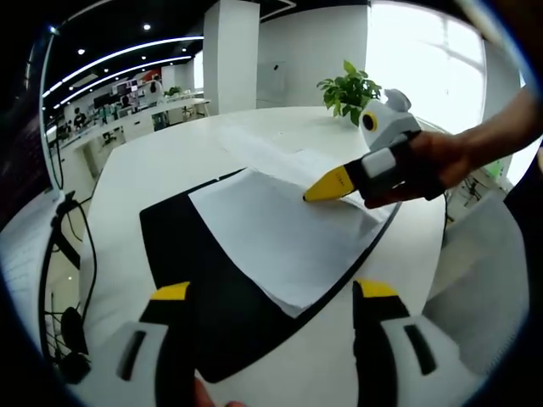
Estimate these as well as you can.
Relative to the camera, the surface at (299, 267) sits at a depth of 21 cm.
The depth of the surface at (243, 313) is 17 cm.
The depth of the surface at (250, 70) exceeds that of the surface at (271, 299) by 216 cm.
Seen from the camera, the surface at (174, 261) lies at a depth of 21 cm.
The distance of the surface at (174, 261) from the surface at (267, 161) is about 31 cm.
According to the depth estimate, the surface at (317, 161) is 44 cm from the camera.
